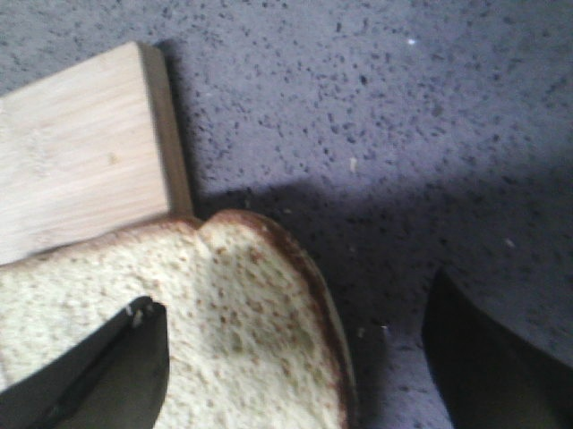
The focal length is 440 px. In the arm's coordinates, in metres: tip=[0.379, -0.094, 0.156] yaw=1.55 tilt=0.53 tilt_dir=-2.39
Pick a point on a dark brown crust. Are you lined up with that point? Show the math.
Dark brown crust: pixel (321, 302)
Spot straight below the gripper: (320, 308)
Offset right in the image ≈ 0.001 m
Offset up in the image ≈ 0.001 m
Image right, in the arm's axes = (cos(yaw), sin(yaw)) = (cos(1.55), sin(1.55)) = (0.021, 1.000)
Image up, in the arm's axes = (-sin(yaw), cos(yaw)) = (-1.000, 0.021)
Move = offset right × image right + offset up × image up = 0.001 × (0.021, 1.000) + 0.001 × (-1.000, 0.021) = (-0.001, 0.001) m
Goal = tip + move = (0.379, -0.094) + (-0.001, 0.001) = (0.378, -0.093) m
Distance to move = √((-0.001)² + 0.001²) = 0.001 m
Lined up (within 0.02 m)? 0.001 < 0.02, so yes
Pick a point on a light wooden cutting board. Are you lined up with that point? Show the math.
Light wooden cutting board: pixel (77, 152)
Spot straight below the gripper: (320, 308)
Offset right in the image ≈ -0.109 m
Offset up in the image ≈ 0.057 m
Image right, in the arm's axes = (cos(yaw), sin(yaw)) = (cos(1.55), sin(1.55)) = (0.021, 1.000)
Image up, in the arm's axes = (-sin(yaw), cos(yaw)) = (-1.000, 0.021)
Move = offset right × image right + offset up × image up = -0.109 × (0.021, 1.000) + 0.057 × (-1.000, 0.021) = (-0.059, -0.108) m
Goal = tip + move = (0.379, -0.094) + (-0.059, -0.108) = (0.320, -0.202) m
Distance to move = √((-0.059)² + (-0.108)²) = 0.123 m
Lined up (within 0.02 m)? 0.123 ≥ 0.02, so no
